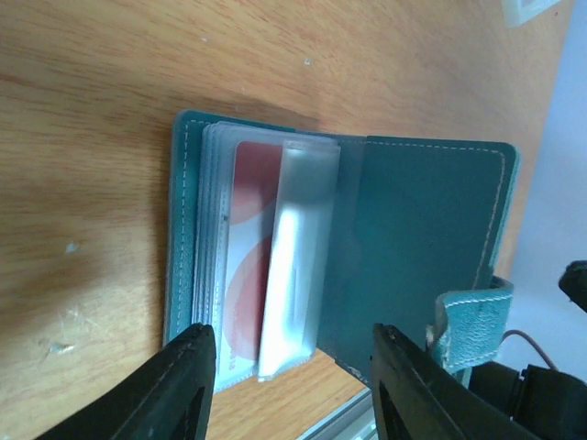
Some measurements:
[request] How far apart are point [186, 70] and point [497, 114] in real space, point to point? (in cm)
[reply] 38.1 centimetres
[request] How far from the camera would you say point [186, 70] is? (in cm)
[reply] 11.2 centimetres
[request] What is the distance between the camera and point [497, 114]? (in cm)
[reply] 38.6 centimetres
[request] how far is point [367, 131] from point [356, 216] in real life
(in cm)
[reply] 7.4 centimetres
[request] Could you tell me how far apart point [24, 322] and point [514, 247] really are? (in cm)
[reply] 74.2 centimetres
